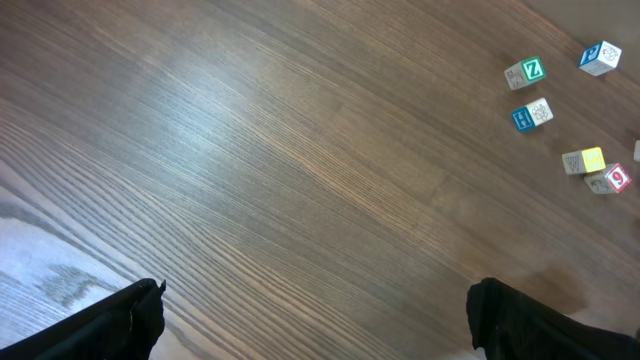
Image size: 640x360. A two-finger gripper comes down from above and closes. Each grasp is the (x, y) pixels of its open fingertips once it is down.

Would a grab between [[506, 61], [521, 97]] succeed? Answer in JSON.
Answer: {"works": true}

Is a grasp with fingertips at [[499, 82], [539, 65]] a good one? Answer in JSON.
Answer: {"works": true}

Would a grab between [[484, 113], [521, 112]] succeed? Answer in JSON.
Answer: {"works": false, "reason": "finger_hits_object"}

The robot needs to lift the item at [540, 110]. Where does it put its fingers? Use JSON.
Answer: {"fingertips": [[515, 91], [535, 144]]}

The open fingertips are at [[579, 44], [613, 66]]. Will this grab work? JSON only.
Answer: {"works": true}

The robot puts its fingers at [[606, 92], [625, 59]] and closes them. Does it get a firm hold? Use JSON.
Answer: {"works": false, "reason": "misses"}

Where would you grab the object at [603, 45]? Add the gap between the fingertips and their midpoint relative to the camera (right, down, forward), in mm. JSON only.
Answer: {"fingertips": [[582, 39], [603, 84]], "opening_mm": 71, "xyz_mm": [398, -175, 470]}

